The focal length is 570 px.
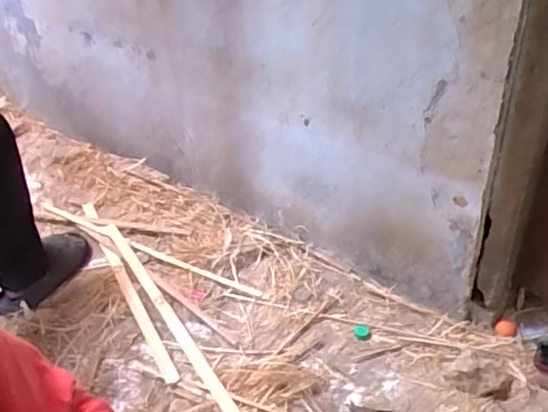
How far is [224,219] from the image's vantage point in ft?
4.93

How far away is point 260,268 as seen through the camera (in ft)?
4.47

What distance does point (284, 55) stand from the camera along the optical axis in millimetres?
1175

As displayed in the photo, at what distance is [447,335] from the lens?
45.65 inches

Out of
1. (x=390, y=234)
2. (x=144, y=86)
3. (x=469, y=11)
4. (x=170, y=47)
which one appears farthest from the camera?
(x=144, y=86)

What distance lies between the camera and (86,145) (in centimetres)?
193.3

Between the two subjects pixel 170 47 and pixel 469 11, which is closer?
pixel 469 11

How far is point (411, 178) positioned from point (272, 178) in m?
0.39

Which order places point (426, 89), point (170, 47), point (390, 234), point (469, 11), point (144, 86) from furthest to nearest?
point (144, 86)
point (170, 47)
point (390, 234)
point (426, 89)
point (469, 11)

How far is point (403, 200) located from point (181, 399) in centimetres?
57.5

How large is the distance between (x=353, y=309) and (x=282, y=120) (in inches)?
17.41

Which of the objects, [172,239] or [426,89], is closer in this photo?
[426,89]

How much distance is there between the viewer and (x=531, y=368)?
106.8cm

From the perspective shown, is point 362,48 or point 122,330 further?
point 122,330

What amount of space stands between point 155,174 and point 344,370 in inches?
34.70

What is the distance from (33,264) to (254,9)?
0.74 metres

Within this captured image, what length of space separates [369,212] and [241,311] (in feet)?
1.17

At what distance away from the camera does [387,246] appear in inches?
48.21

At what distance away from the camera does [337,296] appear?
1263mm

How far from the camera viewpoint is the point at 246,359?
1132mm

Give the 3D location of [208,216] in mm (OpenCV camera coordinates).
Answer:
(-177, 29, 1519)

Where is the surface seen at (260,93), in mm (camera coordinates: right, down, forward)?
(-31, -252, 1269)

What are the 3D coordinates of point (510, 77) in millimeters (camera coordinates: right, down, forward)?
(366, -199, 876)
